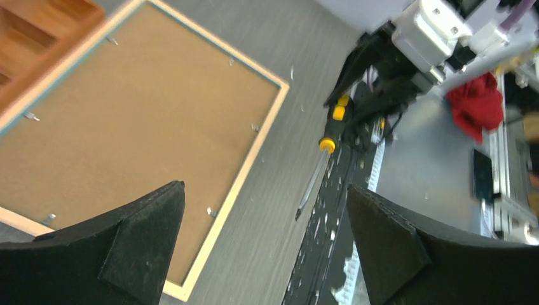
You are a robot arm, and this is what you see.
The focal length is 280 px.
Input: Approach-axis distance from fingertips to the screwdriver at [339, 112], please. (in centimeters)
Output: 17 centimeters
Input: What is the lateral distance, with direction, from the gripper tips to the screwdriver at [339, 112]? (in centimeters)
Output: 9 centimeters to the right
